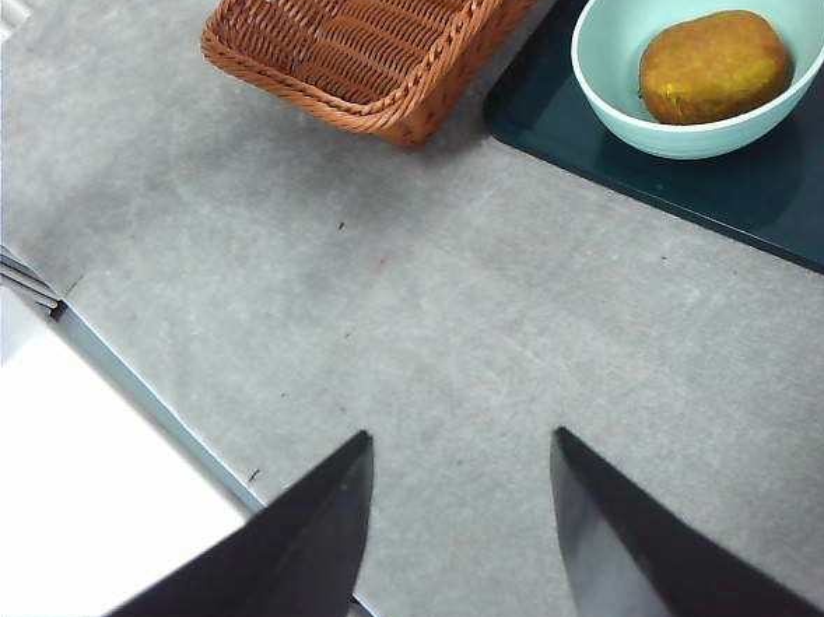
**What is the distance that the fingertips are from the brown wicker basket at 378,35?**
approximately 39.9 centimetres

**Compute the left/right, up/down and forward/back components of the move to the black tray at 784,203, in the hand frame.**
right: 16.1 centimetres; up: 0.3 centimetres; forward: 20.6 centimetres

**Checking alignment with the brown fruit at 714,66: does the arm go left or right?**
right

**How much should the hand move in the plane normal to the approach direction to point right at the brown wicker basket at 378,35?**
left: 5.8 centimetres; up: 8.4 centimetres

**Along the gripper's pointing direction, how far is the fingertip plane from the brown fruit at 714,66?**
approximately 22.3 centimetres

